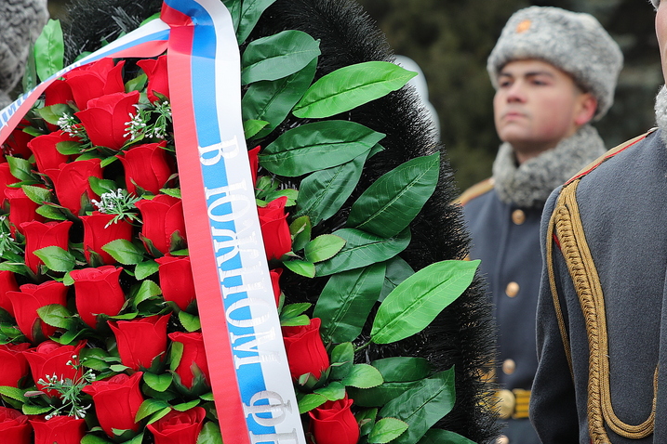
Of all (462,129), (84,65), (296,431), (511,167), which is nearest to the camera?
(296,431)

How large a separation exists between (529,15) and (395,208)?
301cm

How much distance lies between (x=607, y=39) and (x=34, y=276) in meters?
3.25

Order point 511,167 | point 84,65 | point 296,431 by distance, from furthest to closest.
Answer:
point 511,167 → point 84,65 → point 296,431

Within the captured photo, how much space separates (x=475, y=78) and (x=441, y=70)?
0.46 metres

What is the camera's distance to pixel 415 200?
72.4 inches

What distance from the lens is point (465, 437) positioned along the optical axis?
180 cm

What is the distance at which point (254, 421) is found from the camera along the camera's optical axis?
1674 mm

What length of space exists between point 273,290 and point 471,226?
3058 mm

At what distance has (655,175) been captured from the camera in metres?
2.03

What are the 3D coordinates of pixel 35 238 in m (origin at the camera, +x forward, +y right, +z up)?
(1.86, -0.43, -0.02)

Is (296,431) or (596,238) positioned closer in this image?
(296,431)

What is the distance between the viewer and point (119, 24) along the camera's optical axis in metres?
2.10

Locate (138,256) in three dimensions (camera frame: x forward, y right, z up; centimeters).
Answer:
(181, -28, -5)

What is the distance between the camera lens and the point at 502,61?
4667mm

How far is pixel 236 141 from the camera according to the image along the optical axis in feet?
5.94

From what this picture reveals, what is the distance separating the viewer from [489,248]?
450 cm

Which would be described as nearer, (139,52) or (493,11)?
(139,52)

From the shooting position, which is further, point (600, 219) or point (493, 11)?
point (493, 11)

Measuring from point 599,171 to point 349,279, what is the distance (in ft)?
1.97

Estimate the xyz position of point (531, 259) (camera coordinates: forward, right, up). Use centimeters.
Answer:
(427, 69, -13)

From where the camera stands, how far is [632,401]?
1912 mm

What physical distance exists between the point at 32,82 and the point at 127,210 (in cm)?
52
